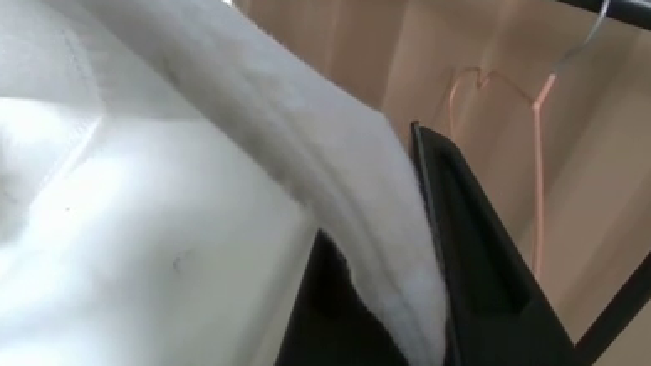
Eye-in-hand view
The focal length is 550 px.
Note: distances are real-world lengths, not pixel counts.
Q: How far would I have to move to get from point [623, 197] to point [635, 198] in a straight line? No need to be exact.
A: 13 millimetres or so.
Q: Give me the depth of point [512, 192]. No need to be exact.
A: Looks like 658 millimetres.
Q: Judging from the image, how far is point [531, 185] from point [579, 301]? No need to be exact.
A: Approximately 198 millimetres.
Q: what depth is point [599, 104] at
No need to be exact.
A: It's about 555 millimetres away.
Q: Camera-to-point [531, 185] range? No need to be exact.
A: 640 millimetres.
